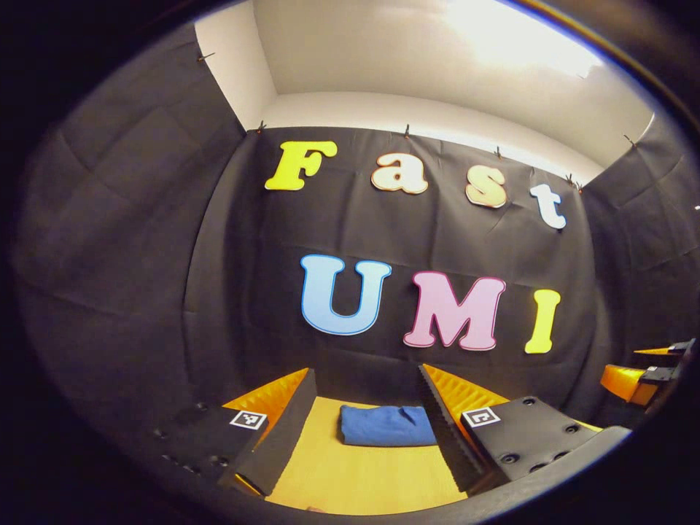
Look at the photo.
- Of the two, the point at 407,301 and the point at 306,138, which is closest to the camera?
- The point at 407,301.
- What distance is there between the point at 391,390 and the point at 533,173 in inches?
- Roughly 47.1 in.
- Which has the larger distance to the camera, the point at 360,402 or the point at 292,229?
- The point at 292,229.
